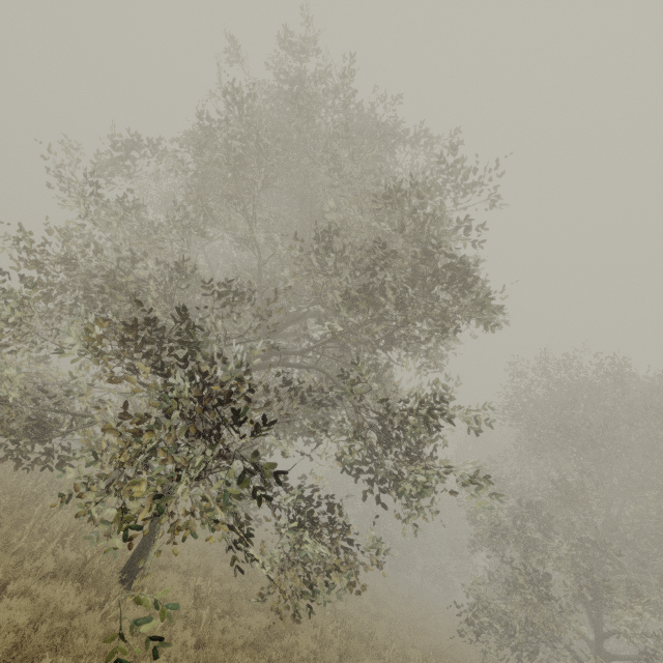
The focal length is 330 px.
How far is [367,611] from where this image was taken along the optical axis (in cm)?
1434

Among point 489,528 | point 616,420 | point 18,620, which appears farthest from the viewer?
point 489,528

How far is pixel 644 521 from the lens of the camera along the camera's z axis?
573 inches

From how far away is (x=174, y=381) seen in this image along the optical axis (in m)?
4.28

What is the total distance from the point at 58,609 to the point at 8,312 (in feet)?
16.2

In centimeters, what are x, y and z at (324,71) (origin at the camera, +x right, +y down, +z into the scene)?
(-17, -657, 839)

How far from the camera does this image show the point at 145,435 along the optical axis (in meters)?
3.37

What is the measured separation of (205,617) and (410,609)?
57.9 feet

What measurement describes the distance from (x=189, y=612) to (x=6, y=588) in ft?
12.0

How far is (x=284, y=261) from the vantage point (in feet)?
38.7

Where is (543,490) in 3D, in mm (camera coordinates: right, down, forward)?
(11114, 8342, 17391)

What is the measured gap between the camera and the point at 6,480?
9.78 meters

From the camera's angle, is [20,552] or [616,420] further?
[616,420]

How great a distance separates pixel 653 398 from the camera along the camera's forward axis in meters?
14.0

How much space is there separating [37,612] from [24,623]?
11.7 inches

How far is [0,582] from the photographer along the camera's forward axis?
587 centimetres

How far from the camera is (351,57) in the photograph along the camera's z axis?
26.0 feet

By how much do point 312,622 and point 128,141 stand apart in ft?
53.4

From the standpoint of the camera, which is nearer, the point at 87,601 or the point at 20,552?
the point at 87,601

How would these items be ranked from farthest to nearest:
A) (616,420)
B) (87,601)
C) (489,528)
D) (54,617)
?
(489,528), (616,420), (87,601), (54,617)

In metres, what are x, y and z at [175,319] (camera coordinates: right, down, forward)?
(-2.35, -0.18, 5.00)

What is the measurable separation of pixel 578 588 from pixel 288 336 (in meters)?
13.8

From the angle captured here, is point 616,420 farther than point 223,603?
Yes
